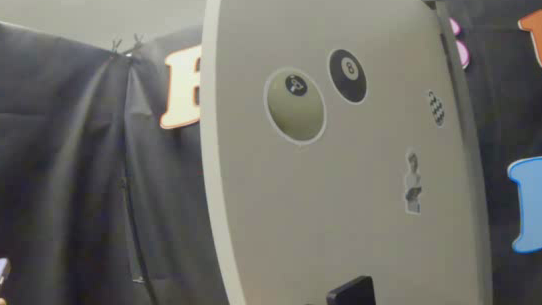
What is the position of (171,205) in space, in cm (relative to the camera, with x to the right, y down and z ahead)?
(-31.1, 16.9, 96.4)

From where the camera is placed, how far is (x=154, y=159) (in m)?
1.014

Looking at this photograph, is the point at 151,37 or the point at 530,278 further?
the point at 151,37

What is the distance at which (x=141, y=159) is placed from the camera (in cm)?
102.7

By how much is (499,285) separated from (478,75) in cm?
73.6

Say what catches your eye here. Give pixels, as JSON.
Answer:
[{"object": "cabinet door", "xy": [333, 225]}]

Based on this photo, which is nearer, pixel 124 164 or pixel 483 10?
pixel 483 10

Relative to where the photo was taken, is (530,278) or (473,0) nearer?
(530,278)

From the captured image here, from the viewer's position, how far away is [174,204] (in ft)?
3.150

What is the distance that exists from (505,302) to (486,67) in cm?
83.9

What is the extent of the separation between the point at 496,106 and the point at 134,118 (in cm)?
114.2

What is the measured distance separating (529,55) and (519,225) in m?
0.601

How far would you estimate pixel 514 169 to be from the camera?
72.0cm

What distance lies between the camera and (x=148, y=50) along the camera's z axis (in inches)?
45.65

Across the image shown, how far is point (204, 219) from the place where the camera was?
0.914 m

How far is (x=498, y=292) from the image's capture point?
0.712 meters

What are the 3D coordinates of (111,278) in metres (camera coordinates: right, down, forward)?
(-0.549, 0.412, 0.897)

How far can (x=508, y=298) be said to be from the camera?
694 millimetres
